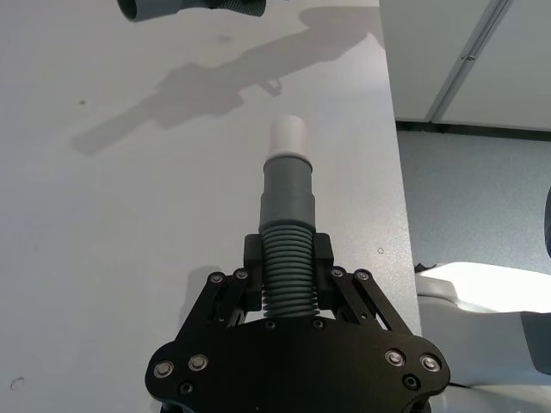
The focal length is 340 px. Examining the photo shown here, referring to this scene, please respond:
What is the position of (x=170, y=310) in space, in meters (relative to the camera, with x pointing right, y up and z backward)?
(-0.067, -0.066, -0.219)

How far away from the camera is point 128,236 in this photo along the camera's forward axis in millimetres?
246

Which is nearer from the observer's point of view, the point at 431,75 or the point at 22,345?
the point at 22,345

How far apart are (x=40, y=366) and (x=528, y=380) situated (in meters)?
0.681

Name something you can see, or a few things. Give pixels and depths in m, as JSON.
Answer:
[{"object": "short pipe", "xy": [286, 275], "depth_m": 0.152}]

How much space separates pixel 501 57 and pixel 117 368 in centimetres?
124.1

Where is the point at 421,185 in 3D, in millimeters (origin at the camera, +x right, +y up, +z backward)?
(518, 79, -1192)

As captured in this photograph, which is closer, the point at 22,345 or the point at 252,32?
the point at 22,345

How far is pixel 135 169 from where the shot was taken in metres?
0.285

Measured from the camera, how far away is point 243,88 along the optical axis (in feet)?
1.216

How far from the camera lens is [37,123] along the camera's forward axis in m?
0.298

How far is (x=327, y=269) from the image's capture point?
0.152m

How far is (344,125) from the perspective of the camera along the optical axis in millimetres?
347

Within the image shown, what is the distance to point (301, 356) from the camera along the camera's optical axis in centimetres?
10.4

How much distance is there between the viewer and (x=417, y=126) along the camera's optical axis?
1.365 m

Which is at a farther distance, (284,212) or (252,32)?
(252,32)

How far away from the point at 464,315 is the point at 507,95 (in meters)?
0.866

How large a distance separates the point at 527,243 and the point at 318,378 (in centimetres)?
128.6
